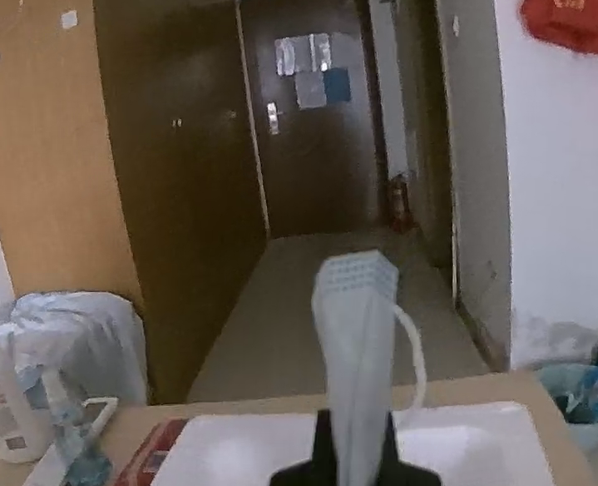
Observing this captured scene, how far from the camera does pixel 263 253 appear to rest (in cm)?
387.2

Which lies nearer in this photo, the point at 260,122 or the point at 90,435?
the point at 90,435

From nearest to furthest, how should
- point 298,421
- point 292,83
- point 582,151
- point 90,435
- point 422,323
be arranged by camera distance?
point 298,421, point 90,435, point 582,151, point 422,323, point 292,83

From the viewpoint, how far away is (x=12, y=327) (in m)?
1.578

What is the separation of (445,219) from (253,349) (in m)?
1.219

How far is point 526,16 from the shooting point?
1254 millimetres

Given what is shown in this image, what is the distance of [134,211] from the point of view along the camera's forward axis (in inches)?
70.45

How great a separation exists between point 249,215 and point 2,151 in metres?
2.152

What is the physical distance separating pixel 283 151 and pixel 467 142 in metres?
2.285

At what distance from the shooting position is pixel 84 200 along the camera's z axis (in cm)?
168.9

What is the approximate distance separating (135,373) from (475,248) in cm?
139.0

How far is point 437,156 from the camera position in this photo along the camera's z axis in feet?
8.810

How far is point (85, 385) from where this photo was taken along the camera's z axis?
1.405 m

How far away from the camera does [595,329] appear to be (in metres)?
1.541

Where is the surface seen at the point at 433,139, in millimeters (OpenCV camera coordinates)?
(725, -576, 2693)

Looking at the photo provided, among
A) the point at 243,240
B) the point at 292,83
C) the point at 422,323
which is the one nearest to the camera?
the point at 422,323

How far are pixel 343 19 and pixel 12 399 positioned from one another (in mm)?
3822

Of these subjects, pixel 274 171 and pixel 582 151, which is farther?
pixel 274 171

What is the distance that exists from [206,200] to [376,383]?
2631 millimetres

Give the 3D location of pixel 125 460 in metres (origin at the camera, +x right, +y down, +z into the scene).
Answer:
(-0.189, 0.223, 0.482)

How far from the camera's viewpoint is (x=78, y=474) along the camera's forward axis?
435mm

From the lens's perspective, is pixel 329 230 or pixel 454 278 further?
pixel 329 230

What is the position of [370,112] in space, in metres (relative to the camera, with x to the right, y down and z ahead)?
(0.544, -1.028, 3.901)
